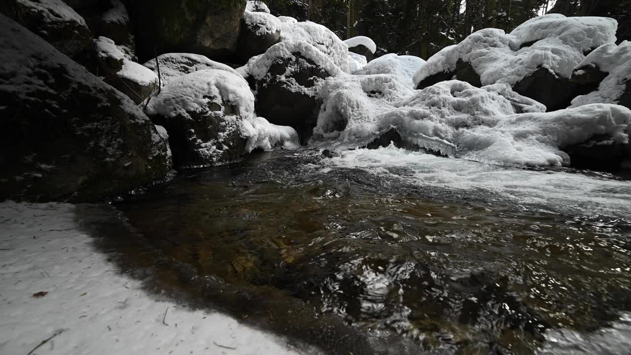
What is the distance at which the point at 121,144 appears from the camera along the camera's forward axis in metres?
3.36

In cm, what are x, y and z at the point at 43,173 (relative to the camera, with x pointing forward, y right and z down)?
(256, -268, -4)

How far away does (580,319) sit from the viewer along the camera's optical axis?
136 centimetres

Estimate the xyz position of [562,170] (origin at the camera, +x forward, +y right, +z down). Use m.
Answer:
(4.43, 4.21, -0.12)

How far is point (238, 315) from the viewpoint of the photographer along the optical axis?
135 centimetres

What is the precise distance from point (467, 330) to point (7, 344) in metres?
1.99

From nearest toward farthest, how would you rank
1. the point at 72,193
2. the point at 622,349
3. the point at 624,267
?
the point at 622,349 < the point at 624,267 < the point at 72,193

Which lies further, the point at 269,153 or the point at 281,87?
the point at 281,87

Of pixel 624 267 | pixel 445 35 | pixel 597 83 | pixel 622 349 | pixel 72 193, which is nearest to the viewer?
pixel 622 349

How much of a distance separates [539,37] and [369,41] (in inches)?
423

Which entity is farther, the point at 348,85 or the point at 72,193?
the point at 348,85

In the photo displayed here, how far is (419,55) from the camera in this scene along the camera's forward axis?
19.2 meters

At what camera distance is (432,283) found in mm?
1615

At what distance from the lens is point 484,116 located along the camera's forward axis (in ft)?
20.8

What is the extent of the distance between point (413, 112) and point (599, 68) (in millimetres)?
4495

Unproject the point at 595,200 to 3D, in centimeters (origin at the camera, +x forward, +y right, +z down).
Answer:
(297, 320, 27)

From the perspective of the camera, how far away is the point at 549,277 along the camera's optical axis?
1.65 metres

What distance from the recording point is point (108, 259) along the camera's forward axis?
1.77 metres

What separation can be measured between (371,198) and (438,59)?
30.1 feet

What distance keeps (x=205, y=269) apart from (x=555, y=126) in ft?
21.8

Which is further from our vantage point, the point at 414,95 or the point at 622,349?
the point at 414,95

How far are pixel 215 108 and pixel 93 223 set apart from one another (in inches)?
139

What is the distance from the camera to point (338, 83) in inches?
337
